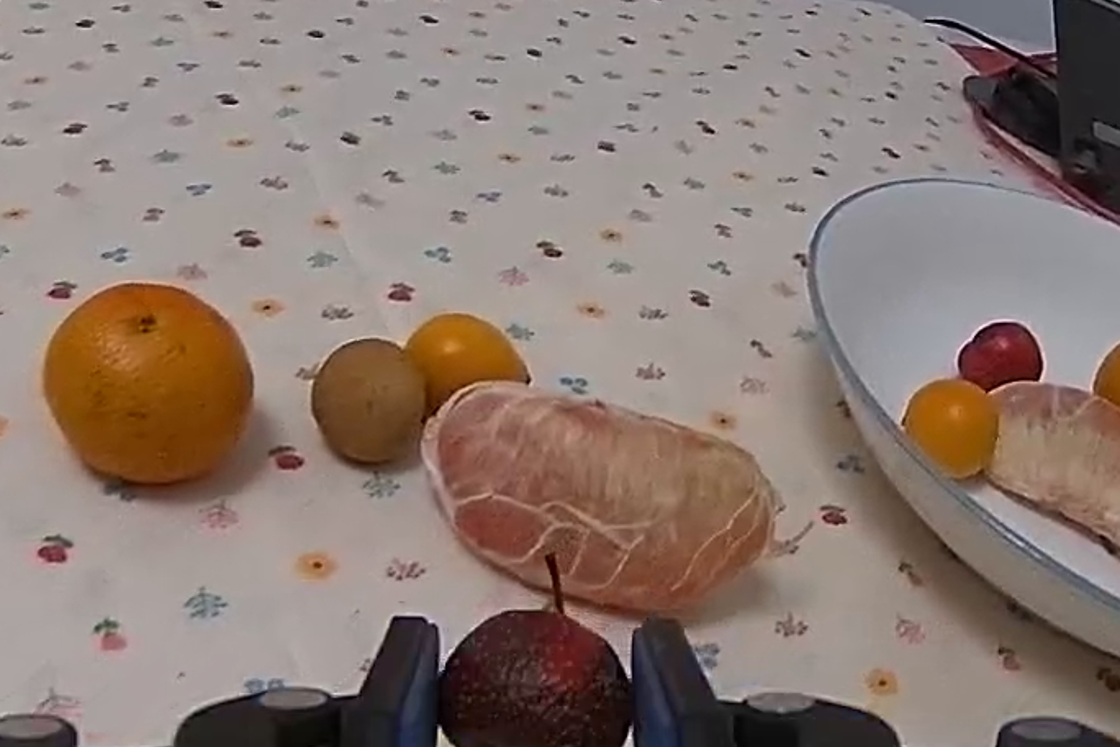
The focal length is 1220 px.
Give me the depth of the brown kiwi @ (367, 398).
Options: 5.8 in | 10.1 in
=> 10.1 in
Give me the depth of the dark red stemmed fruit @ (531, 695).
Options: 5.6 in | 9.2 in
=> 5.6 in
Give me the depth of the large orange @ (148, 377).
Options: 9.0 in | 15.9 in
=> 9.0 in
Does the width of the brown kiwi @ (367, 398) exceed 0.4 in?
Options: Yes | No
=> Yes
